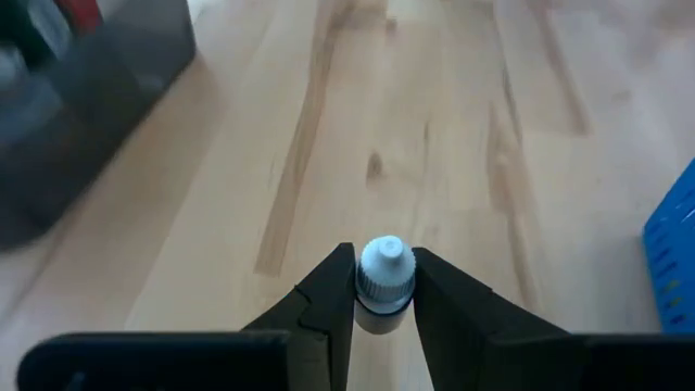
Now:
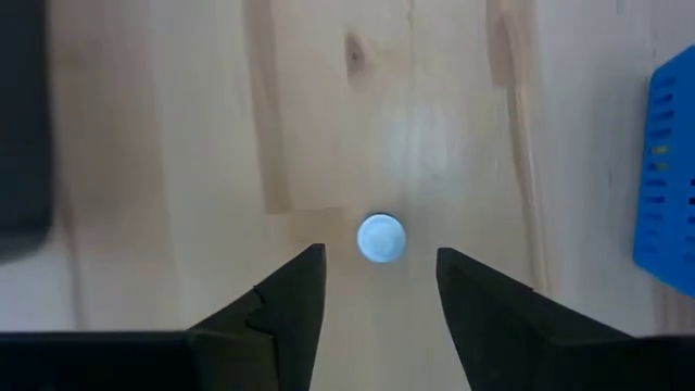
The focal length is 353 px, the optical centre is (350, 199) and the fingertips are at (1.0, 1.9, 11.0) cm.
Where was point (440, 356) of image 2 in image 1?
out of view
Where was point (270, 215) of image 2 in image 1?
[257, 275]
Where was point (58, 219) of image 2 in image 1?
[53, 232]
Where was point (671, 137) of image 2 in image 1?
[677, 270]
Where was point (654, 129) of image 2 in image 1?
[659, 270]
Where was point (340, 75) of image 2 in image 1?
[359, 177]
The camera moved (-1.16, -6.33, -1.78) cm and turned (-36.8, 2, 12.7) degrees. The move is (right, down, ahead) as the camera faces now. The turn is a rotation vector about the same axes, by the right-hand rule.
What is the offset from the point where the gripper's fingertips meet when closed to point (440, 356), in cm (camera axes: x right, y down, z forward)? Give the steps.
Same point in image 1: out of view, so can't triangulate
Estimated depth ≈ 16.4 cm
Right of the camera = (x - centre x) · depth / focal length = (440 - 350) · 16.4 / 353 = 4.2 cm
Down from the camera = (y - centre y) · depth / focal length = (356 - 199) · 16.4 / 353 = 7.3 cm
From the fingertips = (right, down, depth) - fingertips = (4.2, 7.3, 16.4) - (1.0, 1.9, 11.0) = (3.2, 5.4, 5.4) cm
Would the fingertips close on that exact spot? no
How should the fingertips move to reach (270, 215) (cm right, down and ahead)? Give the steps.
Same point in image 1: (257, 275)
Lens distortion: small
With the camera's turn undone = (257, 275) rotated by (36.8, -2, -12.7) degrees = (231, 62)
Disparity in y = 62 - 215 = -153 px
Pixels from centre = 62 - 199 = -137 px
Depth = (focal length · move down - pixels from centre · move ahead) / disparity = (353 · (-6.33) - (-137) · (-1.78)) / (-153) = (-2234.49 - 243.86) / (-153) = -2478.35 / (-153) = 16.2 cm
Right of the camera = (x - centre x) · depth / focal length = (270 - 350) · 16.2 / 353 = -3.7 cm
Down from the camera = (y - centre y) · depth / focal length = (215 - 199) · 16.2 / 353 = 0.7 cm
From the fingertips = (right, down, depth) - fingertips = (-3.7, 0.7, 16.2) - (1.0, 1.9, 11.0) = (-4.7, -1.2, 5.2) cm
Would the fingertips close on that exact spot? no
